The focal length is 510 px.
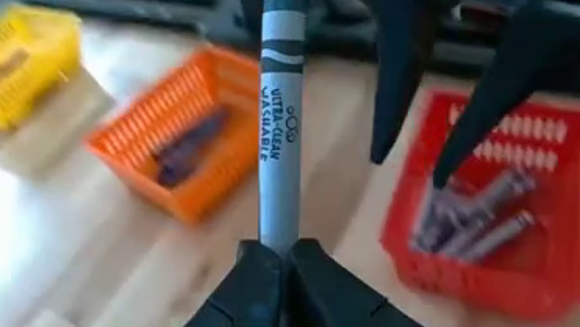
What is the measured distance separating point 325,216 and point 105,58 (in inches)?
13.70

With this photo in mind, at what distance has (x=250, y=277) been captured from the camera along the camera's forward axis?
0.083 metres

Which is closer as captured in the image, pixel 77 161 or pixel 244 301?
pixel 244 301

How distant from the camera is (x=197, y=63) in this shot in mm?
455

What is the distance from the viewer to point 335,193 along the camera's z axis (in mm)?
404

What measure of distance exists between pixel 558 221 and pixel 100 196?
350mm

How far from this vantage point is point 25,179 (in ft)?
1.472

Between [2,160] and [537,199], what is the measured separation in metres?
0.466

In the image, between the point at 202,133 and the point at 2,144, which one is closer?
the point at 202,133

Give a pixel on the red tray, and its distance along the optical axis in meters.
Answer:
[546,227], 0.360 meters

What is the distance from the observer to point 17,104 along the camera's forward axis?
0.492 meters

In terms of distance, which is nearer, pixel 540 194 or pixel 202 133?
pixel 540 194

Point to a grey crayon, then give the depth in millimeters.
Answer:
(279,97), 103 millimeters

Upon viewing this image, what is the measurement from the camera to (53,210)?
0.417 metres

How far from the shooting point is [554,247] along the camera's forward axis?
0.347m

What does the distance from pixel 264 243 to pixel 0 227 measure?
395 mm

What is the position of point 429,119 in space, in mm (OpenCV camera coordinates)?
(97, -31, 372)

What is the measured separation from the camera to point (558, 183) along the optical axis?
380 mm

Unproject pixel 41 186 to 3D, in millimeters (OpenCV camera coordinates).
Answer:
(-227, 21, 438)
